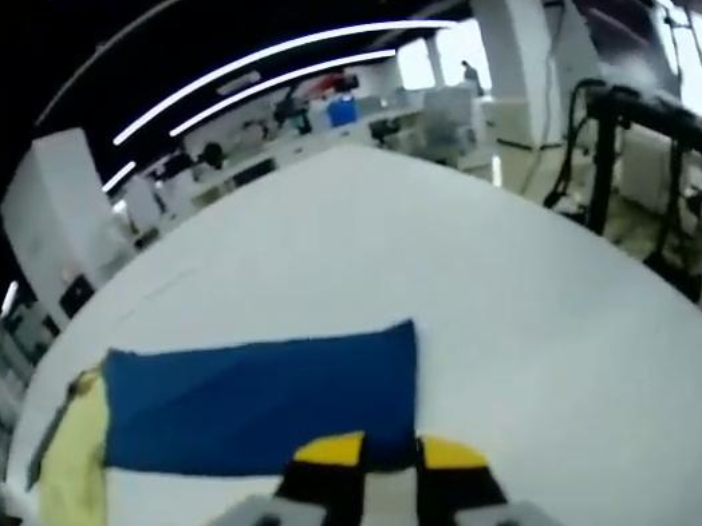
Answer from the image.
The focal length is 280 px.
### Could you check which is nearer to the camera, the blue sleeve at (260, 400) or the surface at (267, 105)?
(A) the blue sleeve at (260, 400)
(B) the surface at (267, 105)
(A)

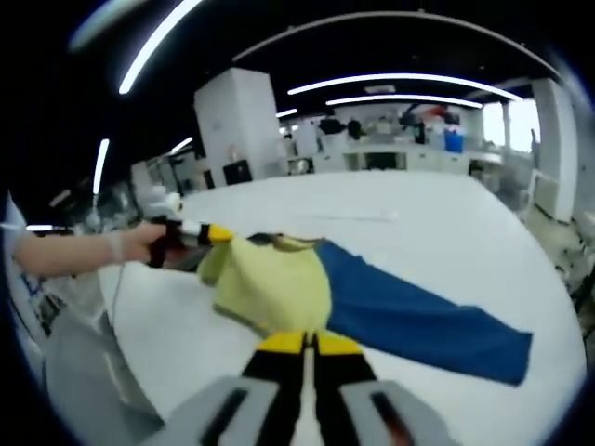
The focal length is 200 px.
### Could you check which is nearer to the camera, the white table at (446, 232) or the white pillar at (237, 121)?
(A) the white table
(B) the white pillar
(A)

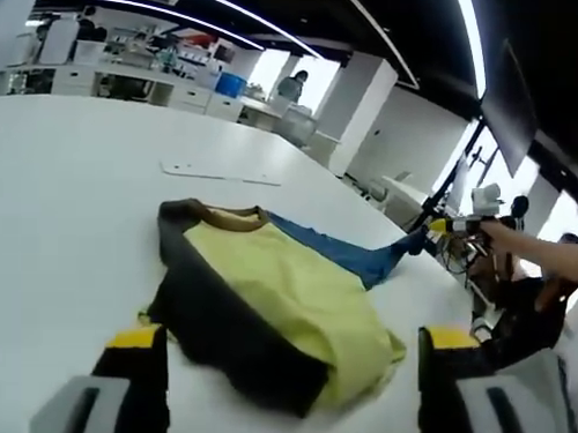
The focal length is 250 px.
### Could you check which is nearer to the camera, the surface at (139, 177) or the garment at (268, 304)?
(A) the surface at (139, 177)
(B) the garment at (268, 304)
(B)

